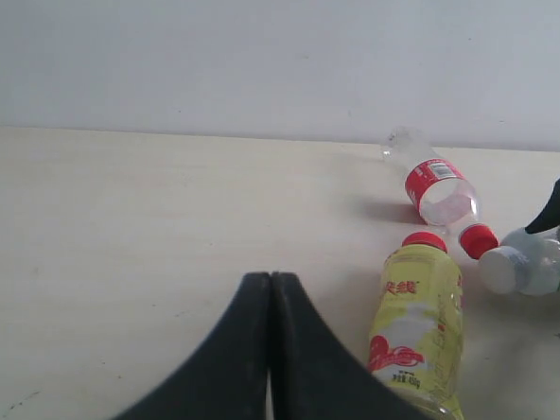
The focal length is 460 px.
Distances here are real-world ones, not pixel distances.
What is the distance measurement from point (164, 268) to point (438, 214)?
11.21 inches

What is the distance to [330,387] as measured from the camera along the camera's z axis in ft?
0.233

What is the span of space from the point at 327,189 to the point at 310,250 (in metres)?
0.131

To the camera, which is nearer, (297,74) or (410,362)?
(410,362)

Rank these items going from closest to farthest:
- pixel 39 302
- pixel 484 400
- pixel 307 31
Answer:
1. pixel 484 400
2. pixel 39 302
3. pixel 307 31

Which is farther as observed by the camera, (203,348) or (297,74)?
(297,74)

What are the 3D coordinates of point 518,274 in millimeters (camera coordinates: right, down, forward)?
(197, 53, 396)

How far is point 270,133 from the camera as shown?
698mm

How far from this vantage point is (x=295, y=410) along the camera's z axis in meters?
0.065

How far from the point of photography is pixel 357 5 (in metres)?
0.607

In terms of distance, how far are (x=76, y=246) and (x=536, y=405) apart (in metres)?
0.399

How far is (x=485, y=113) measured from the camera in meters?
0.732

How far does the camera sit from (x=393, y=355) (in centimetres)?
30.1

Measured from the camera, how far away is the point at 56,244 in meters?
0.437

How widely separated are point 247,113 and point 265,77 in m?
0.059

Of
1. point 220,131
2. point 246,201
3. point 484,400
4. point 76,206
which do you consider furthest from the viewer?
point 220,131

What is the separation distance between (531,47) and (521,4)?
70 millimetres

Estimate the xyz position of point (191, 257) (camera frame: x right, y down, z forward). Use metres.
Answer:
(-0.084, 0.045, 0.441)

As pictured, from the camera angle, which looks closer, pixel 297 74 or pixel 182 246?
pixel 182 246

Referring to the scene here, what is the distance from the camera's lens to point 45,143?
605 mm

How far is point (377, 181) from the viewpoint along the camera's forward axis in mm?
616

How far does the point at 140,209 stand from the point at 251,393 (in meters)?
0.455

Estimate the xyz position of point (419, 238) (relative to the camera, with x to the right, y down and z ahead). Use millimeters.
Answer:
(126, 26, 427)
